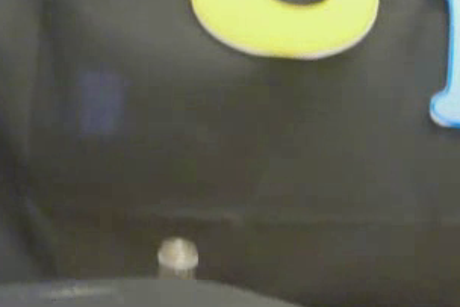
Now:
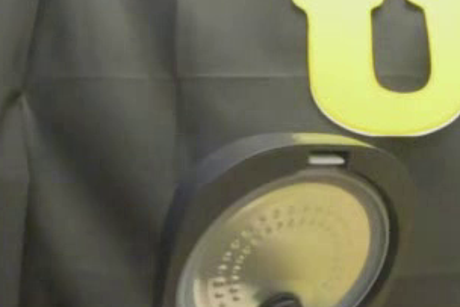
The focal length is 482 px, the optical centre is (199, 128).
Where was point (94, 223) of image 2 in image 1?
out of view
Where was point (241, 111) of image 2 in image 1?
[111, 18]
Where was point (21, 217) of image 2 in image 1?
out of view
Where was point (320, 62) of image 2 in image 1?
out of view
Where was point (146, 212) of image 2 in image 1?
out of view
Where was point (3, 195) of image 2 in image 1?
out of view
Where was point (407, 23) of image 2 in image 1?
out of view
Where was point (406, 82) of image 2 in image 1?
out of view
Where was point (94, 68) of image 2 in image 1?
out of view
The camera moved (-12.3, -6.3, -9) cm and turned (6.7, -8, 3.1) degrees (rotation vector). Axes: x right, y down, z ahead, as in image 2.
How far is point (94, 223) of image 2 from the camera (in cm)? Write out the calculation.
Same point in image 1: out of view, so can't triangulate
Estimated depth ≈ 89.3 cm
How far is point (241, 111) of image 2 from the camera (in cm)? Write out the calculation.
Same point in image 1: (111, 18)
Lens distortion: too large to triangulate
Estimated depth ≈ 86.9 cm
